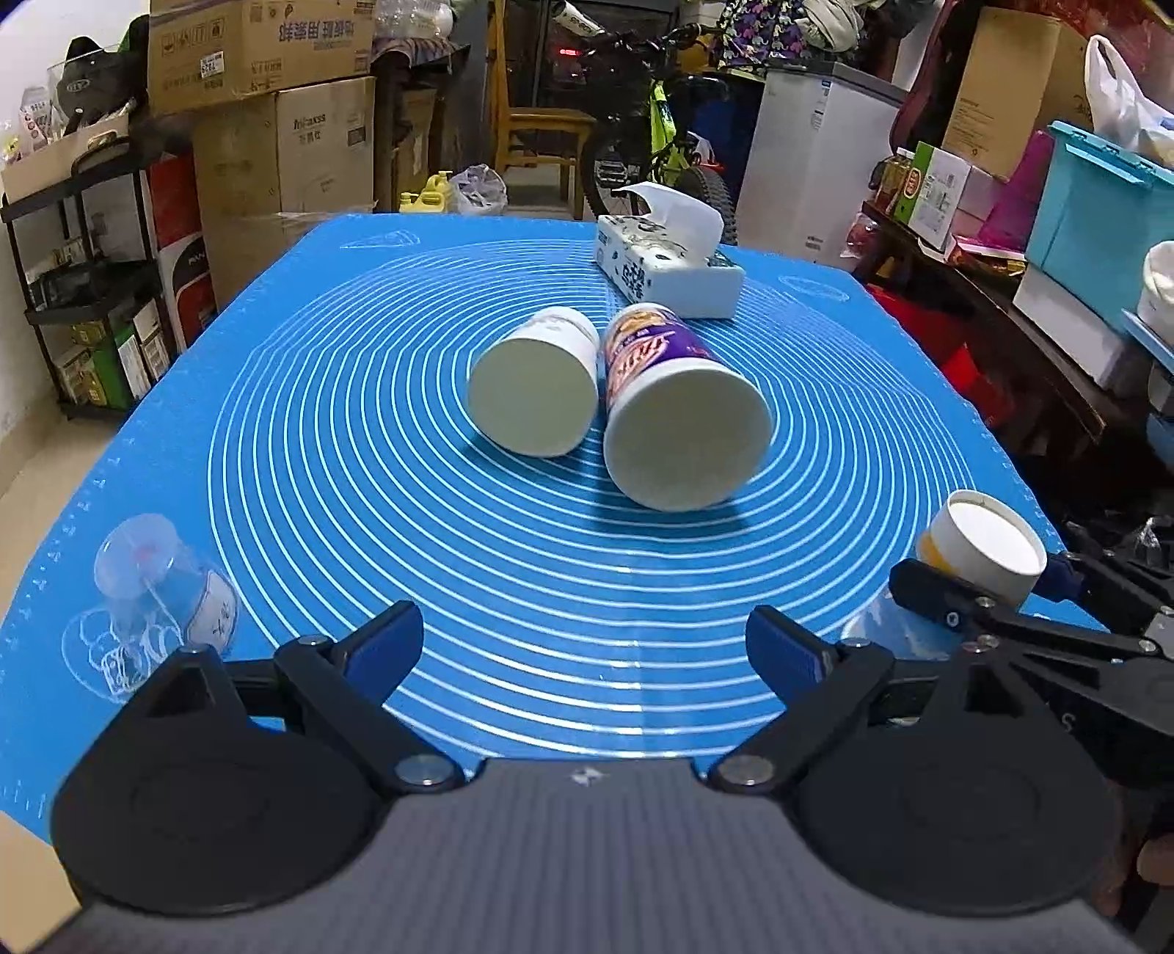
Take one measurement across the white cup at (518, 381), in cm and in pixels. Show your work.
Physical size ≈ 6.6 cm
Opposite edges: (469, 380), (596, 383)
Size in pixels = sqrt((596 - 469)^2 + (383 - 380)^2) = 127 px
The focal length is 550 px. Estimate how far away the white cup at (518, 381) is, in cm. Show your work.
Distance from the camera = focal length * physical size / size in pixels = 550 * 6.6 / 127 = 28.6 cm
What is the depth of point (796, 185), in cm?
138.0
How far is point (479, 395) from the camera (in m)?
0.28
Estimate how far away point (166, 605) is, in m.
0.15
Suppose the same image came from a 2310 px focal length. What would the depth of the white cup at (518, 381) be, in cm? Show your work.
Distance from the camera = focal length * physical size / size in pixels = 2310 * 6.6 / 127 = 120.0 cm
